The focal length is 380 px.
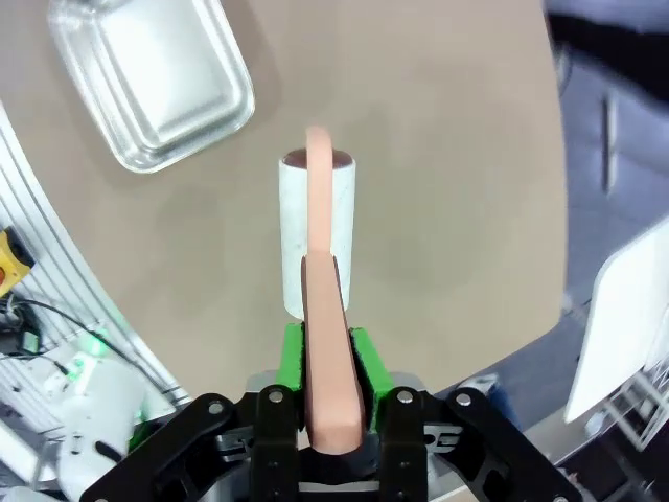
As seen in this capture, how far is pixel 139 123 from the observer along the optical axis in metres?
0.307

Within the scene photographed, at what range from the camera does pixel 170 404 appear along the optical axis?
0.658 m

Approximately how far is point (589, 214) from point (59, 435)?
2.188 m

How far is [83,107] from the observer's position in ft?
0.943

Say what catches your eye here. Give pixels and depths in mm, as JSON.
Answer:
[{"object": "roll", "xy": [294, 232], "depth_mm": 204}, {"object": "pan", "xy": [156, 72], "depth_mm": 293}]

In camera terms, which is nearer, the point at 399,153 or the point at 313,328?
the point at 313,328

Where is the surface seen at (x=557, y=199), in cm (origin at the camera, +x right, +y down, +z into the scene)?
(31.5, -8.4, 47.0)

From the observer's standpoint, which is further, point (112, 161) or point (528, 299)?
point (528, 299)

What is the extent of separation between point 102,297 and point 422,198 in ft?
1.666

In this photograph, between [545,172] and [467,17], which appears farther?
[545,172]

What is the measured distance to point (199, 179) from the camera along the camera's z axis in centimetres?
35.2

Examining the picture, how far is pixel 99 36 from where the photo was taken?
0.258m

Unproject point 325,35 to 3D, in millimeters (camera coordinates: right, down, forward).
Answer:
(-9, -210, 315)

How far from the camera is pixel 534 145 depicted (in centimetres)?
42.1

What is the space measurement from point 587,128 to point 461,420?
69.57 inches

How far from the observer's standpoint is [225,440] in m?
0.094

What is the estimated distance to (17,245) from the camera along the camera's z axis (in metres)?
0.442

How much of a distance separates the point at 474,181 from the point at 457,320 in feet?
0.687
